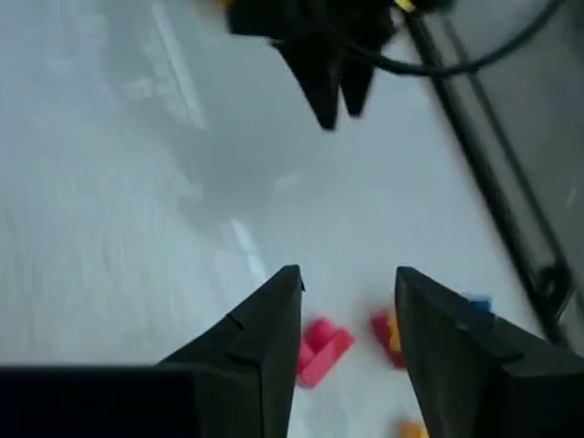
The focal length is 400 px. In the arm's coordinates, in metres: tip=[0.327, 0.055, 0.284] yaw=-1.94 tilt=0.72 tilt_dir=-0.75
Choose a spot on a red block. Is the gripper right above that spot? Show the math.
Red block: at (327, 340)
Spot straight below the gripper: (227, 325)
Gap right in the picture ≈ 0.093 m
Gap up in the picture ≈ -0.012 m
Picture right, in the arm's axes = (cos(yaw), sin(yaw)) = (cos(-1.94), sin(-1.94)) = (-0.361, -0.933)
Picture up, in the arm's axes = (-sin(yaw), cos(yaw)) = (0.933, -0.361)
Move = gap right · picture right + gap up · picture up = 0.093 · (-0.361, -0.933) + (-0.012) · (0.933, -0.361) = (-0.045, -0.082) m
Goal = tip + move = (0.327, 0.055) + (-0.045, -0.082) = (0.282, -0.027) m
Distance to move = √((-0.045)² + (-0.082)²) = 0.094 m
Lined up (within 0.02 m)? 0.094 ≥ 0.02, so no
